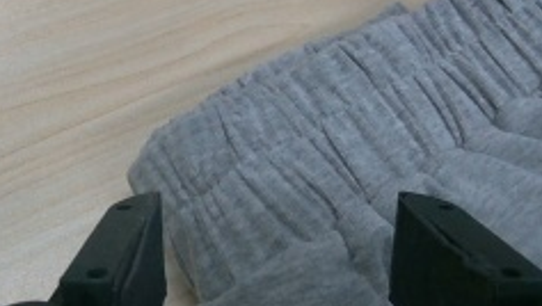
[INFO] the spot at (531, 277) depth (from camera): 7.1 cm
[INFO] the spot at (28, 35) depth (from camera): 16.7 cm
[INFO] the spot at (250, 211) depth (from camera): 14.9 cm
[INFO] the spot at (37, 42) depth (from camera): 16.7 cm
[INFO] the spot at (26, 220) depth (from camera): 14.1 cm
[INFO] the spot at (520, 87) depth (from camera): 20.9 cm
